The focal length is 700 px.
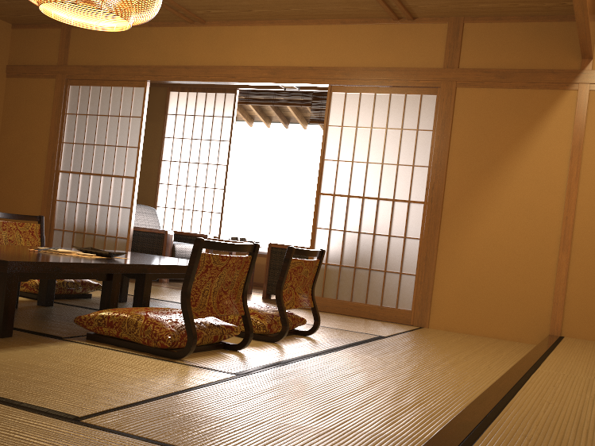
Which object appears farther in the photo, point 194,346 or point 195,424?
point 194,346

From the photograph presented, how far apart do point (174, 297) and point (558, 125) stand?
130 inches

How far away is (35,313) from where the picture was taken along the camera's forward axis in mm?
4031

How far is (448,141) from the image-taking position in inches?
220

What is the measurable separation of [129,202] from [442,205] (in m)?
5.96

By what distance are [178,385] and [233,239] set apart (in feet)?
15.7

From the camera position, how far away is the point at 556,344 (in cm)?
452

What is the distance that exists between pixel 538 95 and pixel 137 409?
4.20m

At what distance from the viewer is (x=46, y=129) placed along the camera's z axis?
24.2ft

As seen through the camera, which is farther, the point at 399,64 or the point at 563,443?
the point at 399,64

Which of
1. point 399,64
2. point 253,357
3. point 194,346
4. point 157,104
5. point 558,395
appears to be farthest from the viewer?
point 157,104

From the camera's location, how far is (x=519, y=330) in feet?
17.3

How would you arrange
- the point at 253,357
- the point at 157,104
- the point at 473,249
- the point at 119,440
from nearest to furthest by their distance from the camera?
the point at 119,440
the point at 253,357
the point at 473,249
the point at 157,104

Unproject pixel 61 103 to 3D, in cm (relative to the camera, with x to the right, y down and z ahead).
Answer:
(-238, -121, 730)

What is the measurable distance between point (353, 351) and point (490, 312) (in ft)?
6.22

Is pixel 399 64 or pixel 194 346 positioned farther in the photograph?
pixel 399 64

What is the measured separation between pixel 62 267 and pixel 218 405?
4.39 feet

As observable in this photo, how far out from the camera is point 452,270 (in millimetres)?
5517

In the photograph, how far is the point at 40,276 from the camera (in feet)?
11.1

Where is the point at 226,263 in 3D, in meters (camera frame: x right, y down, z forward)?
(-0.33, 0.19, 3.27)

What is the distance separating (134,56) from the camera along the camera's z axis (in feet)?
22.8

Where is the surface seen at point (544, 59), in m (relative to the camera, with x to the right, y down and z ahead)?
(1.88, -1.24, 5.34)

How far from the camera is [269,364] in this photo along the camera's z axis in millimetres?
3215
